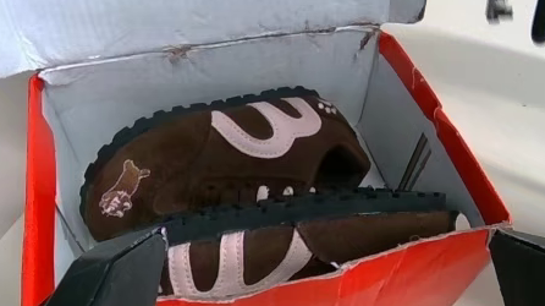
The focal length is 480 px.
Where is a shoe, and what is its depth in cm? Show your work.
Position in the image: (247, 149)
Endpoints: (83, 186), (352, 129)
Size in the image = √((352 - 83)² + (186 - 129)²) = 275 px
Actual size ≈ 14.7 cm
Depth = focal length × actual size / size in the image = 480 × 14.7 / 275 = 25.7 cm
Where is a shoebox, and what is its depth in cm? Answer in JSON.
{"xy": [141, 21], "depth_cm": 23.9}
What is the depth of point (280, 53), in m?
0.276
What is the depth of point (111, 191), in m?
0.233
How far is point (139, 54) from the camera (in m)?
0.250
